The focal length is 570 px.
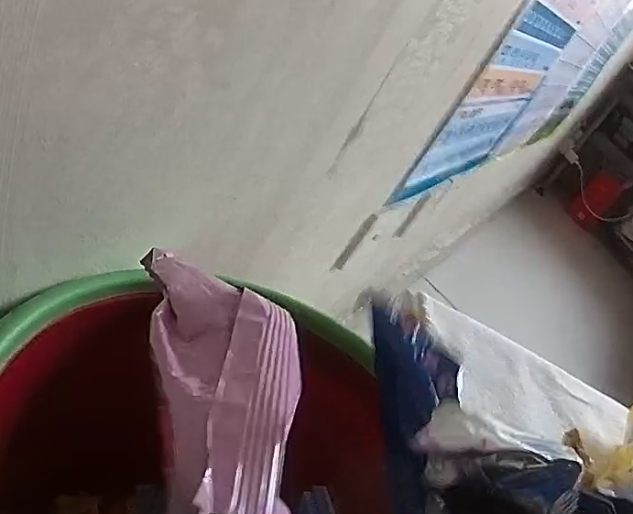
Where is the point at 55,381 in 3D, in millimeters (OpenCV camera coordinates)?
(-132, 61, 260)

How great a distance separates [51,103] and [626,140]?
2572mm

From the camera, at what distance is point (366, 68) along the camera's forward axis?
33.5 centimetres

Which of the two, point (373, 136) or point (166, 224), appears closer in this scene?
point (166, 224)

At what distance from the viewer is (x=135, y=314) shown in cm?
27.3

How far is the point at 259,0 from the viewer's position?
21.3cm

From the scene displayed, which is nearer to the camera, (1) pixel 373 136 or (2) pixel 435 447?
(2) pixel 435 447

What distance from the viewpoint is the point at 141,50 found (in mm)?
184

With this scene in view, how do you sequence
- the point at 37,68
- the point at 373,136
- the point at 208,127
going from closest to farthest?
the point at 37,68
the point at 208,127
the point at 373,136

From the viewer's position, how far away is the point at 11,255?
7.86 inches

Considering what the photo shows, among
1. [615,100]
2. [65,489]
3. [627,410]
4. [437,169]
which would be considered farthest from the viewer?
[615,100]

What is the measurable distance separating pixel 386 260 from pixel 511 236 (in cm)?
107.4

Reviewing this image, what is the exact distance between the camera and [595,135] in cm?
225.1

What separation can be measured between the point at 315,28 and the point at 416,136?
278 mm

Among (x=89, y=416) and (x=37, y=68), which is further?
(x=89, y=416)

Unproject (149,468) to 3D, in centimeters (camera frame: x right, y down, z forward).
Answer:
(-11.1, 14.1, 34.8)

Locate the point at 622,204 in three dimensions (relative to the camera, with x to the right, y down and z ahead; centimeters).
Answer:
(135.4, -28.7, 223.4)

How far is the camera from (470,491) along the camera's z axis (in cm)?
16.2

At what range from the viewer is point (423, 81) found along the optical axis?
0.428 m

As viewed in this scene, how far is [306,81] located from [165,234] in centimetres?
11.1

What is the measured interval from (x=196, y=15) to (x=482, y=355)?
321 millimetres

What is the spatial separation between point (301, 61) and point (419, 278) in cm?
105.2

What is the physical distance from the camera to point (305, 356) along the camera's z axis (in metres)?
0.305
